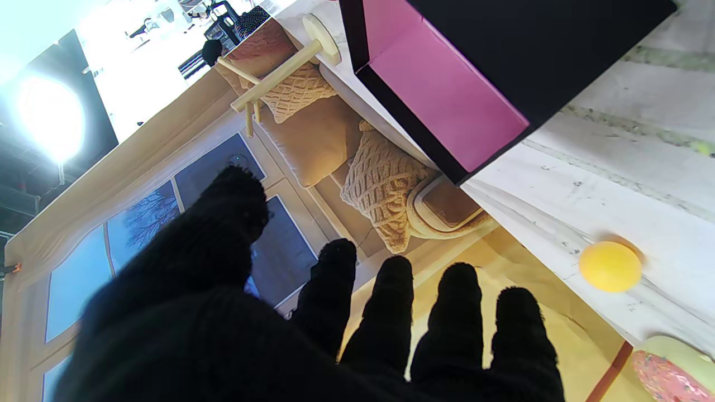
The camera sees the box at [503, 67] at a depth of 113 mm.
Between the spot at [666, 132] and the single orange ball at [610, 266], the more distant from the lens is the single orange ball at [610, 266].
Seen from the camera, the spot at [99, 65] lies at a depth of 3026 mm.
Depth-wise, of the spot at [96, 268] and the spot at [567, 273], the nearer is the spot at [567, 273].
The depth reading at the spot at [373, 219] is 589 mm.
